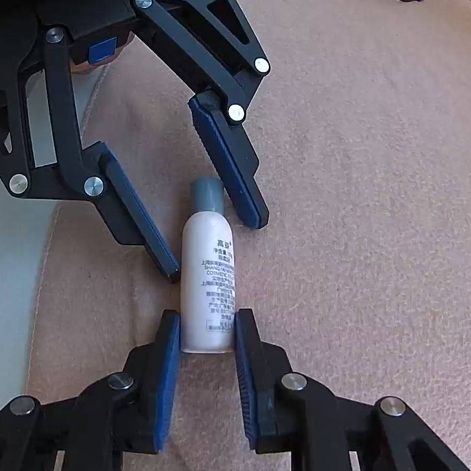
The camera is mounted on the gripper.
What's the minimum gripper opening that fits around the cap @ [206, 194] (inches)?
0.5
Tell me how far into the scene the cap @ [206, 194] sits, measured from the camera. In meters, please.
0.136
